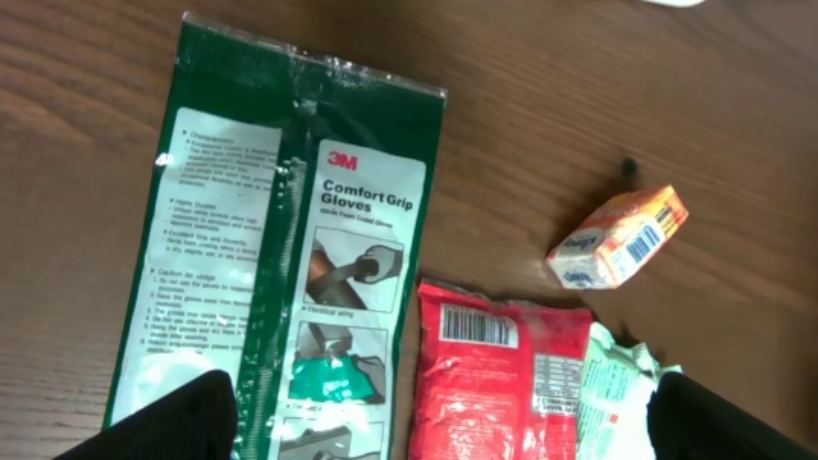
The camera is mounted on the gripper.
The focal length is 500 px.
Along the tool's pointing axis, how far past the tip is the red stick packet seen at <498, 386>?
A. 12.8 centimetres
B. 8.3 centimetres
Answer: A.
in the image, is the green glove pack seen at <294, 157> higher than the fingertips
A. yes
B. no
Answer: A.
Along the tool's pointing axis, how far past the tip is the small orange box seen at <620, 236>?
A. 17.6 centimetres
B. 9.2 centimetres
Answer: A.
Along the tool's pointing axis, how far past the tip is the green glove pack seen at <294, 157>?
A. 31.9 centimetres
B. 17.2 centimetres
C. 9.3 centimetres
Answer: B.
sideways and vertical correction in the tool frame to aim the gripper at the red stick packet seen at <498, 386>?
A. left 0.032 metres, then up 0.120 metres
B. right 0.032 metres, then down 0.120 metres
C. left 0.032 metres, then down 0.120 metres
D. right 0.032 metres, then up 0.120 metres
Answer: B.
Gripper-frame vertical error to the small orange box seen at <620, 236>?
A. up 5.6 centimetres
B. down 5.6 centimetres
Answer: B.
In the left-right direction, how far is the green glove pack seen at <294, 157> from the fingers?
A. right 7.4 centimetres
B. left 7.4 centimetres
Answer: B.
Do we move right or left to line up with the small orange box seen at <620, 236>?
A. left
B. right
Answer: B.
